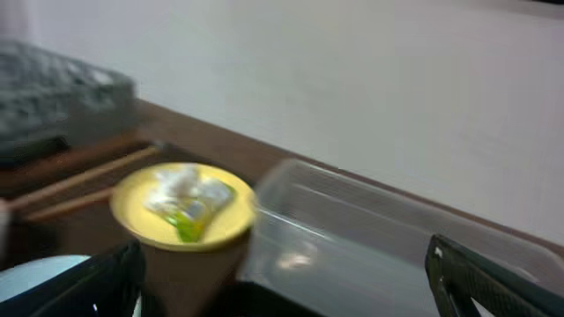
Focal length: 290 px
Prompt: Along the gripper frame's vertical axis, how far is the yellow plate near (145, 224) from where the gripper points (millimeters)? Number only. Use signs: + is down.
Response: 150

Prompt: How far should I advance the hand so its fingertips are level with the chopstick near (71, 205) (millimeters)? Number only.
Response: 225

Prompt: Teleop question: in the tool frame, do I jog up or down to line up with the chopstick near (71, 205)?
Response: down

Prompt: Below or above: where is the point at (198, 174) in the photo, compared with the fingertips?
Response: Above.

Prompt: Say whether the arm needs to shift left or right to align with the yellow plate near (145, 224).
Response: left

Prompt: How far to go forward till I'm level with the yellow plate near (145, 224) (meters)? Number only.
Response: 0.211

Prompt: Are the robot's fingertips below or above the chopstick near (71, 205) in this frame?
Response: Below.

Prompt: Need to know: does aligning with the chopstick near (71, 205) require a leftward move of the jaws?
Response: Yes.

